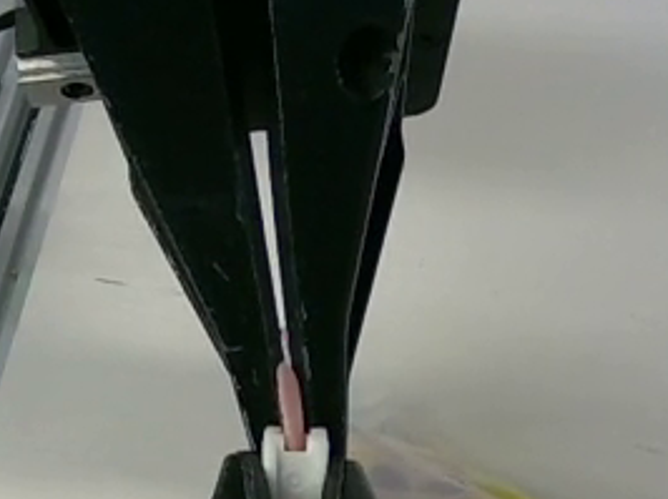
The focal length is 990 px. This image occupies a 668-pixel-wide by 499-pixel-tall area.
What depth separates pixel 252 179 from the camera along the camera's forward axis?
0.460 feet

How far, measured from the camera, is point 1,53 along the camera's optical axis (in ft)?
1.892

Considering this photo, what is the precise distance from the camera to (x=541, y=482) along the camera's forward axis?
17.39 inches

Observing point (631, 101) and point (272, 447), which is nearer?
point (272, 447)

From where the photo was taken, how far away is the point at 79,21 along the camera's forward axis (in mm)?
122

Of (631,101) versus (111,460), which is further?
(631,101)

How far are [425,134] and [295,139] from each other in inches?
15.97

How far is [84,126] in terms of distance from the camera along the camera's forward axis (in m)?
0.551

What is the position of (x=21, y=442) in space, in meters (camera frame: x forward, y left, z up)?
(0.468, 0.152, -0.094)

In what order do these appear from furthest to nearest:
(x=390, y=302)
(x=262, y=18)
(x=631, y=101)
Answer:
(x=631, y=101)
(x=390, y=302)
(x=262, y=18)

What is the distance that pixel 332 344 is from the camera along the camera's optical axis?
148mm

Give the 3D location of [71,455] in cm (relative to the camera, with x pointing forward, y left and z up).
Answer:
(46.3, 12.6, -9.9)

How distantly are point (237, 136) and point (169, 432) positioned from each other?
35.2cm

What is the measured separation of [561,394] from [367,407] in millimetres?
91

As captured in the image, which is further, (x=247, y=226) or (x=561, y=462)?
(x=561, y=462)

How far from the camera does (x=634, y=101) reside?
533mm

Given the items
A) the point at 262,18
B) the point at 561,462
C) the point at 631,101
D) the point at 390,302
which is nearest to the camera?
the point at 262,18

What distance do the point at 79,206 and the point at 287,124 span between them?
1.365 feet

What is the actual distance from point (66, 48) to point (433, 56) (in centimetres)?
6.6

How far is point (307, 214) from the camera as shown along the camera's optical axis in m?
0.139

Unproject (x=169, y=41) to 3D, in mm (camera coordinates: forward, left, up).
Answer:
(125, 21, 26)

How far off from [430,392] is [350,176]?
34.0 centimetres

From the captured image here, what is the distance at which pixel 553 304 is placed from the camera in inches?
18.97
